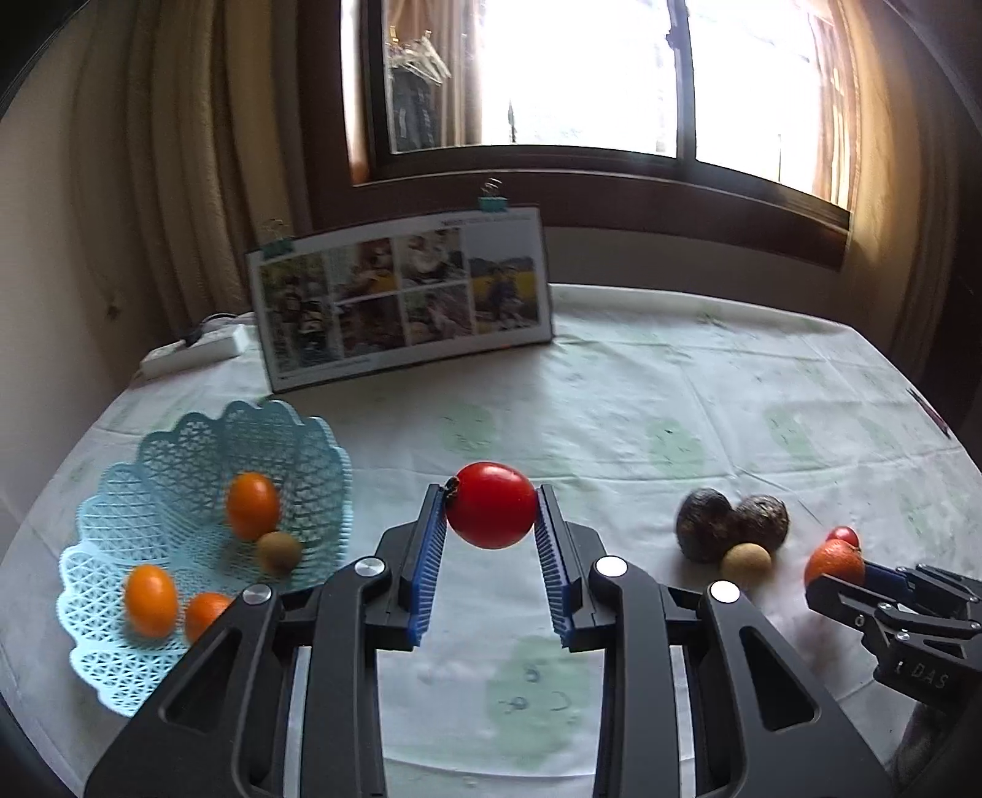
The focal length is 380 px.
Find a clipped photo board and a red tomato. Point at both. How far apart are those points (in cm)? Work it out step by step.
Clipped photo board: pixel (404, 292), depth ≈ 33.7 cm
Red tomato: pixel (492, 503), depth ≈ 11.1 cm
Gap across the image ≈ 15.5 cm
Depth gap = 33.7 - 11.1 = 22.6 cm
Straight-line distance = √(gap across the image² + depth gap²) = √(15.5² + 22.6²) = 27.4 cm
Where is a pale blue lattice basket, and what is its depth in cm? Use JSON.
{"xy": [178, 530], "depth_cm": 18.8}
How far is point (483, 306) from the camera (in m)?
0.359
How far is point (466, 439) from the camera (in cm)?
27.0
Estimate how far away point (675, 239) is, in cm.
64.4
